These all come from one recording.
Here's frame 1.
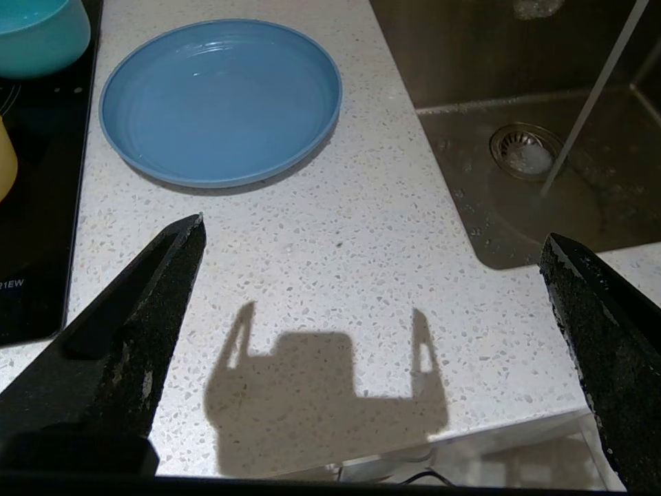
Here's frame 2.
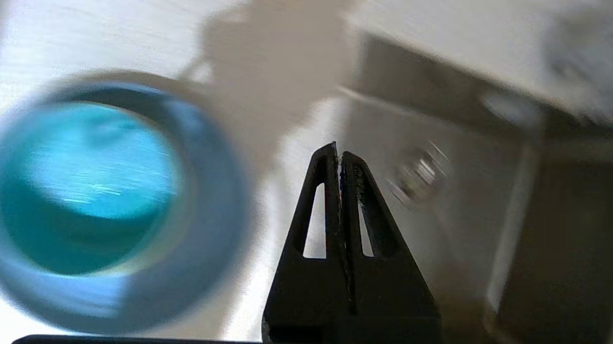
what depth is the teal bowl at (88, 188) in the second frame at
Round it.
The teal bowl at (88, 188) in the second frame sits about 27 cm away.
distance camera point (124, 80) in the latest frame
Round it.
It's roughly 27 cm from the lens.
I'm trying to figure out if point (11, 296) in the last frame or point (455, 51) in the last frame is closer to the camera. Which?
Point (11, 296) in the last frame is closer to the camera.
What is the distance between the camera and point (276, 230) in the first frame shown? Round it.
34 cm from the camera.
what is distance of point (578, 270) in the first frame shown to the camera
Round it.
Roughly 10 cm.
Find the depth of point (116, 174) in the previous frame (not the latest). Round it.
Estimated at 36 cm.
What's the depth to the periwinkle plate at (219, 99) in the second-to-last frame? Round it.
Depth: 41 cm.
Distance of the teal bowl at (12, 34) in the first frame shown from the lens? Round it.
Approximately 37 cm.
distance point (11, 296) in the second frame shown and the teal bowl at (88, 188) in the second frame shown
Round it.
~10 cm
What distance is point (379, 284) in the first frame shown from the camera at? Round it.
31 cm.
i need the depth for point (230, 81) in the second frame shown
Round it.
About 30 cm.
